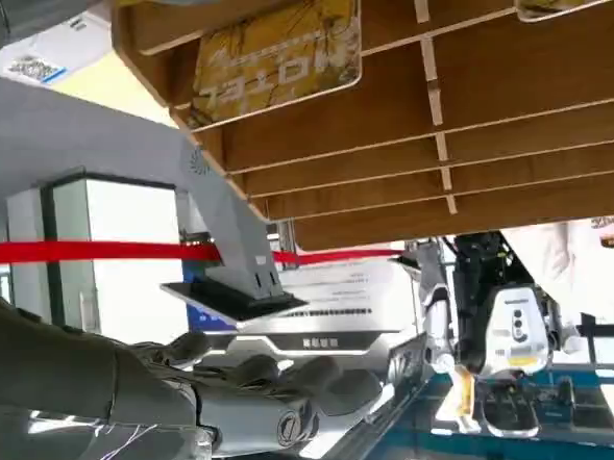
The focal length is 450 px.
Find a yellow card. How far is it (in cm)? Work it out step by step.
Position in the image: (279, 57)
Edges: (193, 81), (360, 33)
Size in the image = √((360 − 193)² + (81 − 33)²) = 174 px
Actual size ≈ 5.6 cm
Depth = focal length × actual size ÷ size in the image = 450 × 5.6 ÷ 174 = 14.5 cm
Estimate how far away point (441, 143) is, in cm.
19.7
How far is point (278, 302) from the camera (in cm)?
150.2
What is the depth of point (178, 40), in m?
0.162
